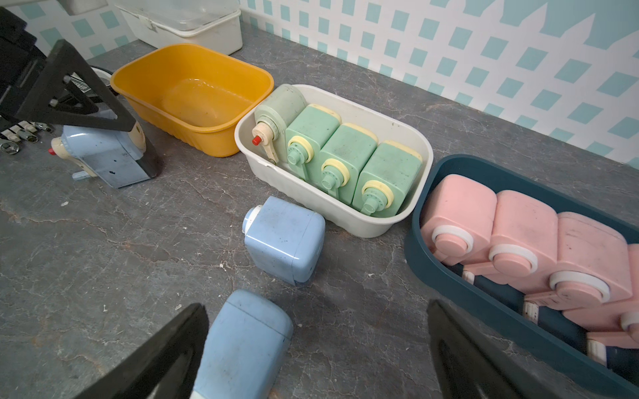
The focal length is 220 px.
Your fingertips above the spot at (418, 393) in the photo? yes
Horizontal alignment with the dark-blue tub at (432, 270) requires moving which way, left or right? right
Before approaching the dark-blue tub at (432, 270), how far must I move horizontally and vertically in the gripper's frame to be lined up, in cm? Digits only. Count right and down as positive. [11.3, 7.2]
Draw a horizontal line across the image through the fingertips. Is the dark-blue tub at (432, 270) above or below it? above
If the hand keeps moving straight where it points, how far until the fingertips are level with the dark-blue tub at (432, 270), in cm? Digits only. 10.2
